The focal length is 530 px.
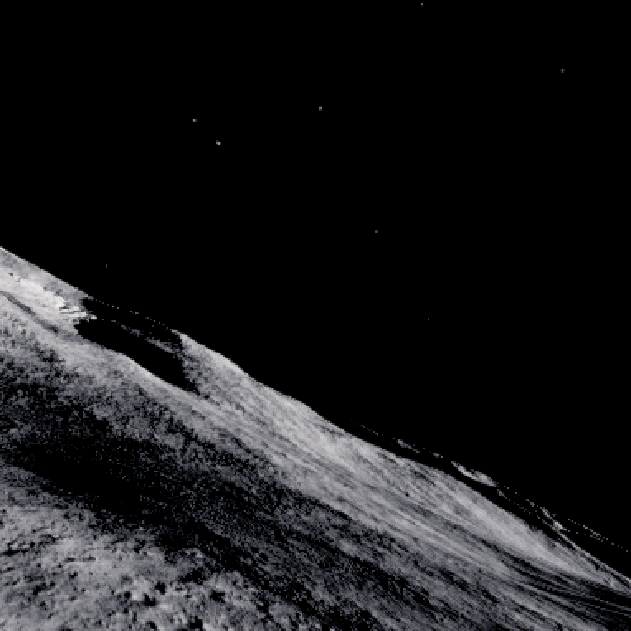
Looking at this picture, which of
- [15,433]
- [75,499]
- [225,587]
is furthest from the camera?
[15,433]

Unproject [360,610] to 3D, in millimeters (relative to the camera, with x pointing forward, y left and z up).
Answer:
(24805, -2309, -15122)

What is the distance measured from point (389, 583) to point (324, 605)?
13639 millimetres

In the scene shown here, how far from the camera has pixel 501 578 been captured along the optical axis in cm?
6721

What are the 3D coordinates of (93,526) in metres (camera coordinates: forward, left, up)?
(24.11, 10.86, -10.42)

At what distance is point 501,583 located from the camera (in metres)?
60.8

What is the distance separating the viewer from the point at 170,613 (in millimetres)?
14756

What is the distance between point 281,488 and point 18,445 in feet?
119

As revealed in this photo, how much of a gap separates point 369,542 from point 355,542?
3902mm

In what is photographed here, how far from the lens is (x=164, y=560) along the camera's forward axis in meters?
21.4

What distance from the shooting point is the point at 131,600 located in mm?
14582

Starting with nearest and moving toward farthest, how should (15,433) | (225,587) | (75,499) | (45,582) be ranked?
(45,582), (225,587), (75,499), (15,433)

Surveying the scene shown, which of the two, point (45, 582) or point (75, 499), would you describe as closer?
point (45, 582)

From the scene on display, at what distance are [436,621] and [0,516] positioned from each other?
23.5m

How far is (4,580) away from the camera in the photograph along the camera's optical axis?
12.5 metres

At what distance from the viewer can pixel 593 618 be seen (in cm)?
6003

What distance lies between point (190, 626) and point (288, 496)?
54.2m

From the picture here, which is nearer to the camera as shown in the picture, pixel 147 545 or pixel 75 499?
pixel 147 545

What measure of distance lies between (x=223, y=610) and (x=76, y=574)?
5182mm

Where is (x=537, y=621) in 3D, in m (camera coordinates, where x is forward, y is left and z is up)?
(41.73, -18.90, -26.28)

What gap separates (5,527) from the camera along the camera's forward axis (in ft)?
58.8

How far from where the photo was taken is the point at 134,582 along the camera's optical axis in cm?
1656
